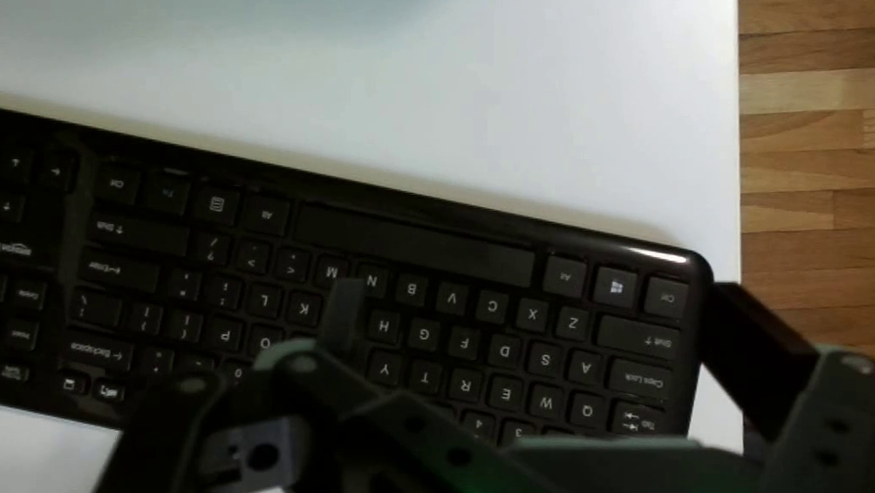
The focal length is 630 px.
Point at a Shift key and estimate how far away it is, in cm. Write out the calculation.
Position in the image: (111, 228)
Opposite edges: (89, 225), (187, 243)
Span in pixels = sqrt((187 - 89)^2 + (243 - 225)^2) = 100 px
True span: about 4.7 cm
Depth = focal length * true span / span in pixels = 630 * 4.7 / 100 = 29.6 cm
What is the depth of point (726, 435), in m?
0.304
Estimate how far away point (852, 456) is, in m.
0.085
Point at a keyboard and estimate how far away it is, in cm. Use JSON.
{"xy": [92, 261], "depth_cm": 29.5}
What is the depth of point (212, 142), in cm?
30.9
